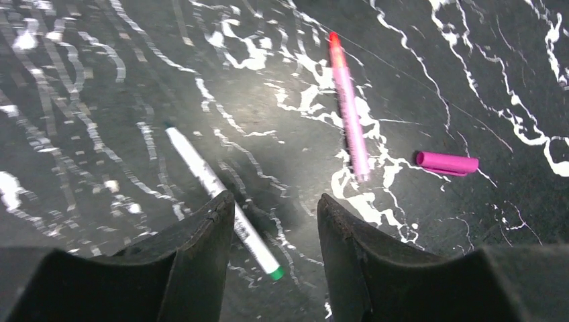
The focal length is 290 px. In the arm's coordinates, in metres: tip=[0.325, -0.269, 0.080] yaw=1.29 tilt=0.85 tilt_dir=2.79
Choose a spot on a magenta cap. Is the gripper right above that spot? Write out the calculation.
Magenta cap: pixel (441, 164)
Spot straight below the gripper: (269, 185)
Offset right in the image ≈ 0.123 m
Offset up in the image ≈ 0.016 m
Image right, in the arm's axes = (cos(yaw), sin(yaw)) = (cos(1.29), sin(1.29)) = (0.277, 0.961)
Image up, in the arm's axes = (-sin(yaw), cos(yaw)) = (-0.961, 0.277)
Move = offset right × image right + offset up × image up = 0.123 × (0.277, 0.961) + 0.016 × (-0.961, 0.277) = (0.019, 0.123) m
Target = tip + move = (0.325, -0.269) + (0.019, 0.123) = (0.344, -0.146) m
Distance to move = √(0.019² + 0.123²) = 0.124 m
Lined up (within 0.02 m)? 0.124 ≥ 0.02, so no
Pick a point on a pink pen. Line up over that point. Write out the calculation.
Pink pen: pixel (340, 72)
Spot straight below the gripper: (269, 185)
Offset right in the image ≈ 0.048 m
Offset up in the image ≈ 0.079 m
Image right, in the arm's axes = (cos(yaw), sin(yaw)) = (cos(1.29), sin(1.29)) = (0.277, 0.961)
Image up, in the arm's axes = (-sin(yaw), cos(yaw)) = (-0.961, 0.277)
Move = offset right × image right + offset up × image up = 0.048 × (0.277, 0.961) + 0.079 × (-0.961, 0.277) = (-0.063, 0.068) m
Target = tip + move = (0.325, -0.269) + (-0.063, 0.068) = (0.262, -0.201) m
Distance to move = √((-0.063)² + 0.068²) = 0.093 m
Lined up before the move (within 0.02 m)? 0.093 ≥ 0.02, so no
